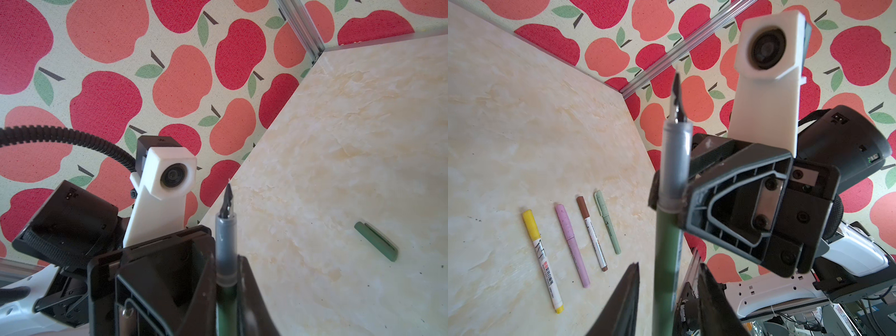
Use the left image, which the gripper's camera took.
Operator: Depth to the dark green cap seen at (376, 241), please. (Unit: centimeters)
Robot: 26.5 cm.
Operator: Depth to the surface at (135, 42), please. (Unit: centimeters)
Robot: 44.4 cm.
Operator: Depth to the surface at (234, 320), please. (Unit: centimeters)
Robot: 8.7 cm.
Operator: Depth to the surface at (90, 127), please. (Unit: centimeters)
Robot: 47.7 cm.
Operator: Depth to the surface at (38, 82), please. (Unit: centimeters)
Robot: 40.9 cm.
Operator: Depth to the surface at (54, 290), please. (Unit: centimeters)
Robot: 21.0 cm.
